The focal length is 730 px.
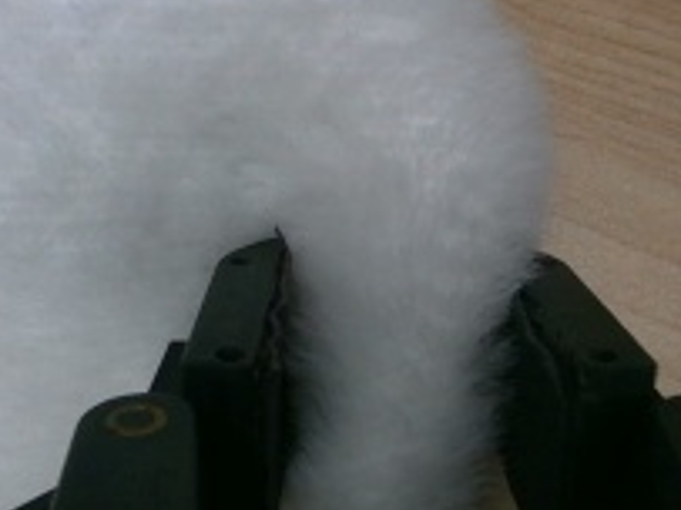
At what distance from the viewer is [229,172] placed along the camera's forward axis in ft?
0.304

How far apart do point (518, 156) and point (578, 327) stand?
26mm

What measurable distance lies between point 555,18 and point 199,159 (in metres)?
0.065

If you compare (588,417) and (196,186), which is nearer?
(588,417)

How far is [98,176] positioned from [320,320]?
34 millimetres

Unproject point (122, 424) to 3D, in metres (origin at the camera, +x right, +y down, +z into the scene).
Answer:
(-0.021, 0.016, 0.069)

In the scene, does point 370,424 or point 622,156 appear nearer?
point 370,424

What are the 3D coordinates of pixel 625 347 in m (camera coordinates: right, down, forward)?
(0.029, 0.009, 0.075)

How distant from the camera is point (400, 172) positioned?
91 millimetres

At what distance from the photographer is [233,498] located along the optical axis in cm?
7.4

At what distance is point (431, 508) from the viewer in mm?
88

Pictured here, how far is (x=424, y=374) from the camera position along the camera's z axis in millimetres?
88

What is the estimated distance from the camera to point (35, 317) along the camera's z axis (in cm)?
9.2

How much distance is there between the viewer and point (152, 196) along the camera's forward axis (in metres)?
0.093

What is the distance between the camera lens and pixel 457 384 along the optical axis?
0.289 feet

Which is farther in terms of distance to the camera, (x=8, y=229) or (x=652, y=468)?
(x=8, y=229)

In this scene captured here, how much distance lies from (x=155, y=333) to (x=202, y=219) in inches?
0.62

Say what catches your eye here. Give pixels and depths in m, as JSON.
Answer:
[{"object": "white hat", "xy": [31, 105], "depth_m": 0.092}]
